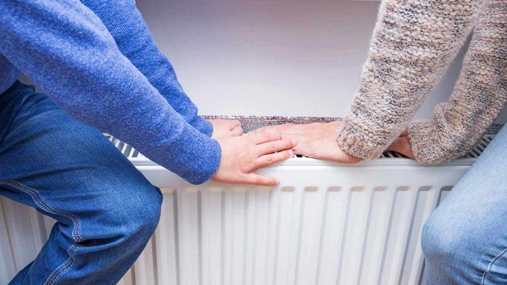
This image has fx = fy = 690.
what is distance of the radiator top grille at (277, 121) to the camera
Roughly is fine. 1.2m
